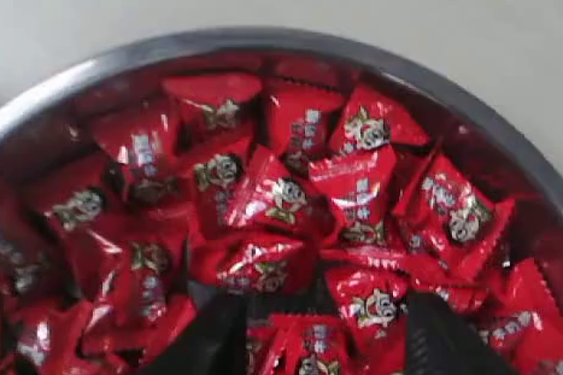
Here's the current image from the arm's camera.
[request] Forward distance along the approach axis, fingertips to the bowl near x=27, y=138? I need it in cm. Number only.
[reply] 7.2
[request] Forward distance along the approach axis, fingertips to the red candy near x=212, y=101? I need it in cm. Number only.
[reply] 8.1
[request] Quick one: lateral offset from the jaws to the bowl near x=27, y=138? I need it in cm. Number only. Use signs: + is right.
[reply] -9.0
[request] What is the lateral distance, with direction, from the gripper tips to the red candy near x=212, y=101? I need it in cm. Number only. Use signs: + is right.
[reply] -3.5
